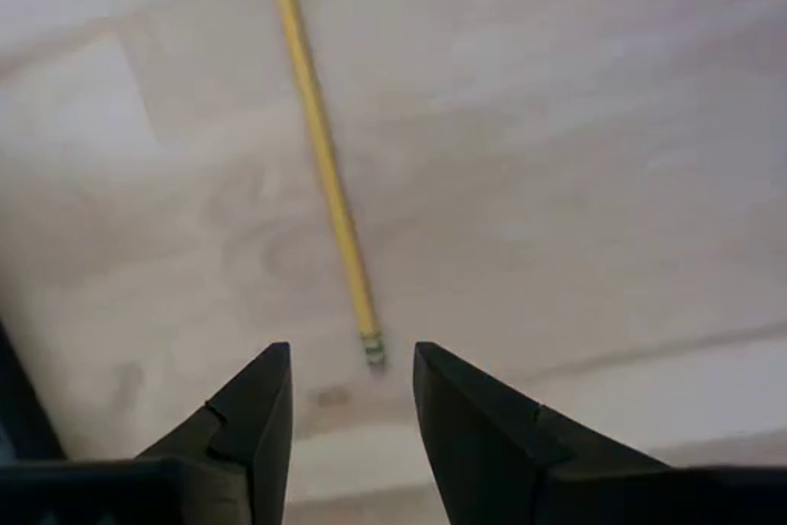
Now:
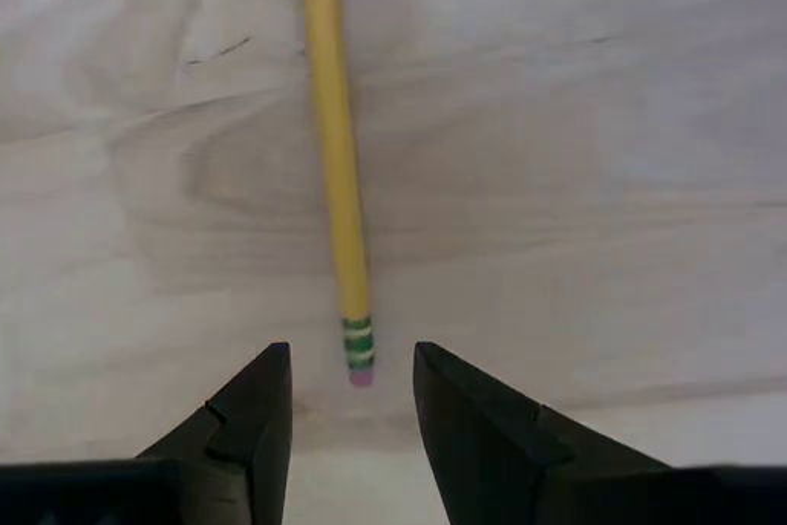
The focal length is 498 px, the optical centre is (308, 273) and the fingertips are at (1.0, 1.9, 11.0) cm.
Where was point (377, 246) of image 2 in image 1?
[377, 290]
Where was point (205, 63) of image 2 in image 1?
[271, 201]
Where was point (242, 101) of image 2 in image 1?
[292, 218]
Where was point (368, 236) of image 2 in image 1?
[370, 282]
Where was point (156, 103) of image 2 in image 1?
[246, 224]
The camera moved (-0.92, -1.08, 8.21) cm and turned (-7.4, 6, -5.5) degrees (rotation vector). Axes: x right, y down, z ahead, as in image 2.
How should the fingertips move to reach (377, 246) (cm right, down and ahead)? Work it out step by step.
Match in image 1: (377, 290)
Lens distortion: small
With the camera's turn undone = (377, 290) rotated by (7.4, -6, 5.5) degrees = (326, 230)
Parallax in x = 326 - 377 = -51 px
Pixels from centre = 326 - 308 = 18 px
Depth = (focal length · move right - pixels from centre · move ahead) / parallax = (498 · (-0.92) - 18 · 8.21) / (-51) = (-458.16 - 147.78) / (-51) = -605.94 / (-51) = 11.9 cm
Right of the camera = (x - centre x) · depth / focal length = (377 - 308) · 11.9 / 498 = 1.6 cm
Down from the camera = (y - centre y) · depth / focal length = (246 - 273) · 11.9 / 498 = -0.6 cm
From the fingertips = (right, down, depth) - fingertips = (1.6, -0.6, 11.9) - (1.0, 1.9, 11.0) = (0.6, -2.5, 0.9) cm
If I closed now, would that point be between the fingertips? no
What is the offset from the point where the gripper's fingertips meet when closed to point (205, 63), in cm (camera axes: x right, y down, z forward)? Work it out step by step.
Match in image 1: (271, 201)
Lens distortion: small
With the camera's turn undone = (271, 201) rotated by (7.4, -6, 5.5) degrees = (227, 126)
Parallax in y = 126 - 63 = 63 px
Pixels from centre = 126 - 273 = -147 px
Depth = (focal length · move down - pixels from centre · move ahead) / parallax = (498 · (-1.08) - (-147) · 8.21) / 63 = (-537.84 - (-1206.87)) / 63 = 669.03 / 63 = 10.6 cm
Right of the camera = (x - centre x) · depth / focal length = (205 - 308) · 10.6 / 498 = -2.2 cm
Down from the camera = (y - centre y) · depth / focal length = (63 - 273) · 10.6 / 498 = -4.5 cm
From the fingertips = (right, down, depth) - fingertips = (-2.2, -4.5, 10.6) - (1.0, 1.9, 11.0) = (-3.2, -6.4, -0.4) cm
If I closed now, would that point be between the fingertips? no
